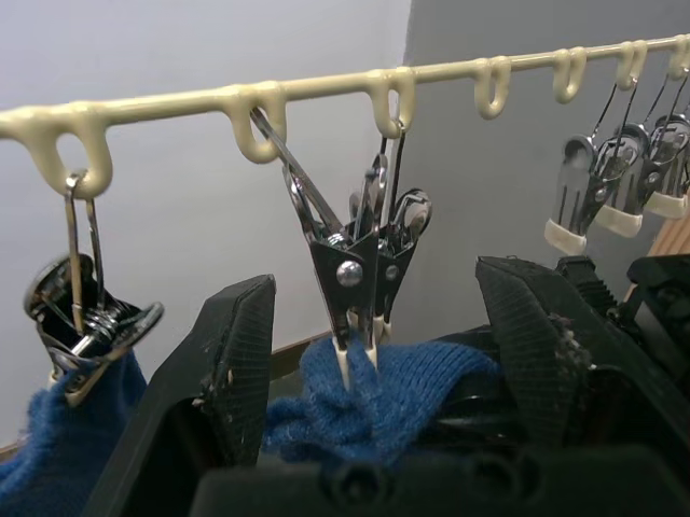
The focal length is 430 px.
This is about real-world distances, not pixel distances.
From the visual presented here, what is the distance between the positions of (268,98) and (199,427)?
0.096 meters

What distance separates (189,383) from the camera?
0.066 metres

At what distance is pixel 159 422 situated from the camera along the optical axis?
6.1cm

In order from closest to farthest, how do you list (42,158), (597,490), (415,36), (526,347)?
1. (597,490)
2. (526,347)
3. (42,158)
4. (415,36)

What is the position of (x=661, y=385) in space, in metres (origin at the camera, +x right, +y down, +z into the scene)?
(0.048, 0.019, 0.063)

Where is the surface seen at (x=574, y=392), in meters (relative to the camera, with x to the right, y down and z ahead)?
(0.037, 0.022, 0.067)

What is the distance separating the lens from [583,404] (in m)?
0.067

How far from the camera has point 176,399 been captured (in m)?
0.064

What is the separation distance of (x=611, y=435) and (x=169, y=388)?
70 millimetres

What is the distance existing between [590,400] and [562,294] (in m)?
0.020

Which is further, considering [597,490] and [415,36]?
[415,36]

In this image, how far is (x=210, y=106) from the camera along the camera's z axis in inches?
4.91

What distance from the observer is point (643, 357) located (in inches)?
2.60

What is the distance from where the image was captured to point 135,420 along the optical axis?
62mm

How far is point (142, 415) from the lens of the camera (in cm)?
6.3

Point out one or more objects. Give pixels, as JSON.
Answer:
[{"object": "clip", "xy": [356, 275]}, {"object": "blue sock", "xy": [404, 393]}]

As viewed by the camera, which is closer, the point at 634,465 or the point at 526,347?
the point at 634,465
